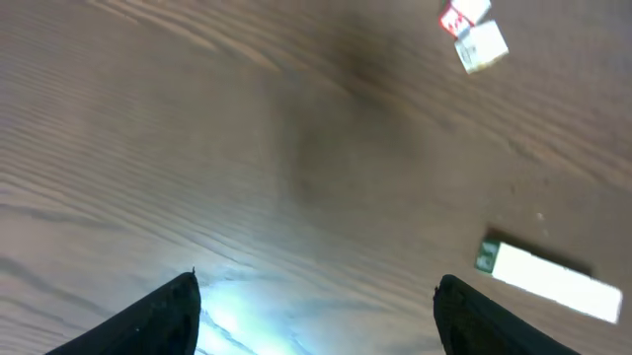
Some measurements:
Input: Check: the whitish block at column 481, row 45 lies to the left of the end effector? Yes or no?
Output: no
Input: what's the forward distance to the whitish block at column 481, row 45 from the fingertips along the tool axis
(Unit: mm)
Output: Close to 252 mm.
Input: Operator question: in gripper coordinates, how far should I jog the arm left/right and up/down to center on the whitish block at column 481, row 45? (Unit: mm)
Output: You'd move 153 mm to the right and 53 mm up.
